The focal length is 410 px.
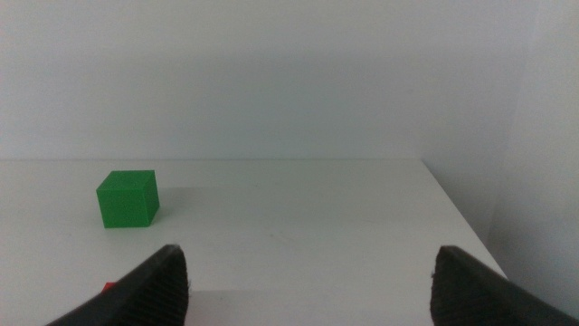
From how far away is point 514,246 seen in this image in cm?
63.4

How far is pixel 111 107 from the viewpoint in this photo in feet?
2.083

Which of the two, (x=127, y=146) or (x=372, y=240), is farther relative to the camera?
(x=127, y=146)

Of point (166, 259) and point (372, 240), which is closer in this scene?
point (166, 259)

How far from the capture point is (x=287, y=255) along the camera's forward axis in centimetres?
42.6

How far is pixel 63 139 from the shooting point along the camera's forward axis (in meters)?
0.658

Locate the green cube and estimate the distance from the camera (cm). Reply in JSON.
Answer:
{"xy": [127, 199], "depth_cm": 46.4}

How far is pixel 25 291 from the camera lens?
37.7 cm

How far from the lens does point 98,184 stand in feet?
1.909

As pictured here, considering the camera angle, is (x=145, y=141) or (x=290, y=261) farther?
(x=145, y=141)

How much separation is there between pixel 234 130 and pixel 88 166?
234 millimetres

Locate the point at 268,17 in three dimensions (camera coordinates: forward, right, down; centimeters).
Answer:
(57.7, -2.1, -20.8)

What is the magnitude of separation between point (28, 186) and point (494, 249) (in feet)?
2.403

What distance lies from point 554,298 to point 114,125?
0.676 m

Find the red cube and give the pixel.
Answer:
[108, 286]

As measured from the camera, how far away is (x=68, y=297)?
1.210ft

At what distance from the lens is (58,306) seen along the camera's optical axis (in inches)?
14.13

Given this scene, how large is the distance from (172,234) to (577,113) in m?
0.505

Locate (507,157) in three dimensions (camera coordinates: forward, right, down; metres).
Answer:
(0.653, 0.355, -0.013)
